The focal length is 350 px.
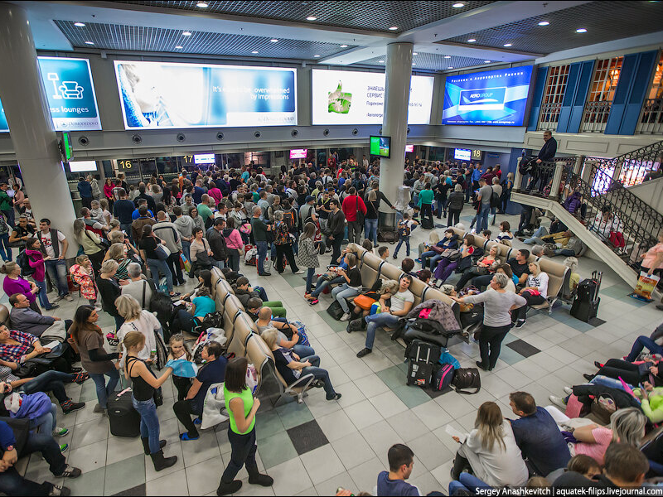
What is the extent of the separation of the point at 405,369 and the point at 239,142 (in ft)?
38.0

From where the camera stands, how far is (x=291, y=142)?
49.3 feet

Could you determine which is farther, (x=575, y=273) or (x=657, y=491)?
(x=575, y=273)

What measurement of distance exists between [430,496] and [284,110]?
14038 mm

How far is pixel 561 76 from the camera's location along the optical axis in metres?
12.4

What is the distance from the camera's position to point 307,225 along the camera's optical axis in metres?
7.09

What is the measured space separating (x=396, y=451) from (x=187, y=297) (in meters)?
4.33

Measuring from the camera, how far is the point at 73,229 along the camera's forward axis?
6493mm

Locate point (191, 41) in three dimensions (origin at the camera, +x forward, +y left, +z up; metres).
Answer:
(9.92, 4.04, 5.98)

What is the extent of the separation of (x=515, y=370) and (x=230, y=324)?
13.9ft

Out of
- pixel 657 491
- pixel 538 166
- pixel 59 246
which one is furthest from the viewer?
pixel 538 166

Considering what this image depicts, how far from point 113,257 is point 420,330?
16.4 ft

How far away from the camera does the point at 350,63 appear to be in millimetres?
14525

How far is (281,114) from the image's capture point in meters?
14.3

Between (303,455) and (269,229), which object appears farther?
(269,229)

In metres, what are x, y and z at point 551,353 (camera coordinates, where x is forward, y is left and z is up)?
(5.72, -3.50, -1.67)

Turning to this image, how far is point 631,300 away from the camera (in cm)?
652

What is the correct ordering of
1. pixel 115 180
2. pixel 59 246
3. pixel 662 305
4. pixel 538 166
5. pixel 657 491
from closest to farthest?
pixel 657 491, pixel 662 305, pixel 59 246, pixel 538 166, pixel 115 180

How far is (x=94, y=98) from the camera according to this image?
434 inches

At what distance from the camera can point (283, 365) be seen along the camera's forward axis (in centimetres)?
412

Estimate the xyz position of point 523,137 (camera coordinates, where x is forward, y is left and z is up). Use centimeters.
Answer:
(1438, -769, 445)

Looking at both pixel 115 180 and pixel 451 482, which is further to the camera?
pixel 115 180

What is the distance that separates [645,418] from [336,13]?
8.04m
